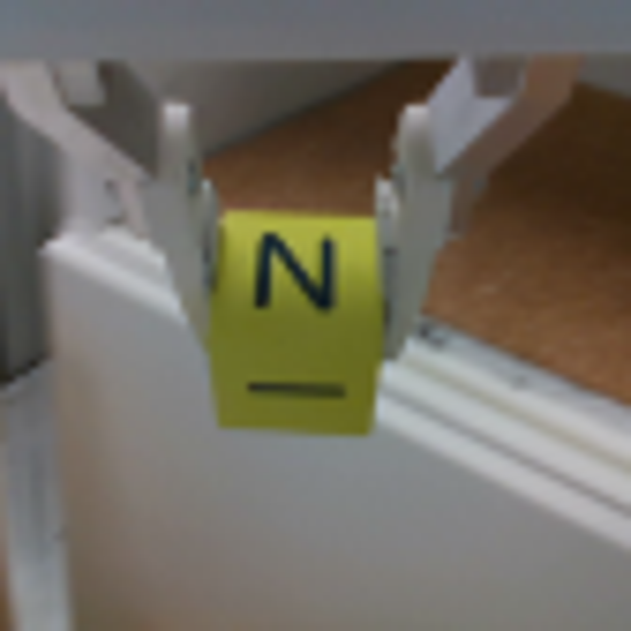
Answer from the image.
The spot at pixel <221, 507>: less than 0.5 m from camera?
=> Yes
The spot at pixel <394, 416> and the spot at pixel <289, 559>: distance?
=> Looks like 0.088 m.
I want to know how far the spot at pixel <394, 416> is from the camera.
=> About 0.269 m from the camera.
I want to know how far the spot at pixel <266, 514> is from the camera.
=> The depth is 0.315 m.
is the spot at pixel <86, 304> behind the spot at pixel <259, 116> depth-wise
=> No
Which has the larger depth value, the spot at pixel <289, 559> or the spot at pixel <589, 386>?
=> I think the spot at pixel <289, 559>.
